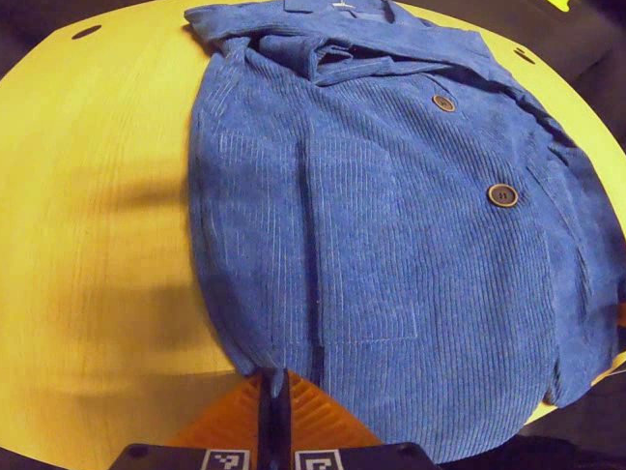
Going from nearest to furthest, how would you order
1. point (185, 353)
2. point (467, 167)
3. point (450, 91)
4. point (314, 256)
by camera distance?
point (185, 353), point (314, 256), point (467, 167), point (450, 91)

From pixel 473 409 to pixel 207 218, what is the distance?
8.16 inches

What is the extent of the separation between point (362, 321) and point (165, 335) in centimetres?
10.7

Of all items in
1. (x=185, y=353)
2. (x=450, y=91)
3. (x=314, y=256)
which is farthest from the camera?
(x=450, y=91)

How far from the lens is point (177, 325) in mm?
146

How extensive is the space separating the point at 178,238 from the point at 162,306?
0.04 m

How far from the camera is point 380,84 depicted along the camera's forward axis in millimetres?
237

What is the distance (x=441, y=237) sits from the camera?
18.8cm

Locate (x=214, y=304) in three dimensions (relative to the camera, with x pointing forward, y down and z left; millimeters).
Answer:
(150, 40, 51)

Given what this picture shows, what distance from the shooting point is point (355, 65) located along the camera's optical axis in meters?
0.23

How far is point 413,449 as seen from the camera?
7.0cm

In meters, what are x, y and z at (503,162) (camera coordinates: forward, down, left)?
(0.205, -0.069, -0.151)

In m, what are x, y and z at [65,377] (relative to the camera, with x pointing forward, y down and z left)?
(0.121, 0.092, 0.146)

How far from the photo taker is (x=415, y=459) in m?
0.06

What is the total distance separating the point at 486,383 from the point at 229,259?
177mm

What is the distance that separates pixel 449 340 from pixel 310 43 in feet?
0.87

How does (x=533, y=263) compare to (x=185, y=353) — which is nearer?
(x=185, y=353)

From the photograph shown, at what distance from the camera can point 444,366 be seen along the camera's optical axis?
0.508 feet

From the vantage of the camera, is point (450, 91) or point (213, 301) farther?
point (450, 91)

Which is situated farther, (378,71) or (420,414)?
(378,71)

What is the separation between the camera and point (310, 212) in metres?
0.18

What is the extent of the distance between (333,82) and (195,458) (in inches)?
11.21

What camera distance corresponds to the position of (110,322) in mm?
140
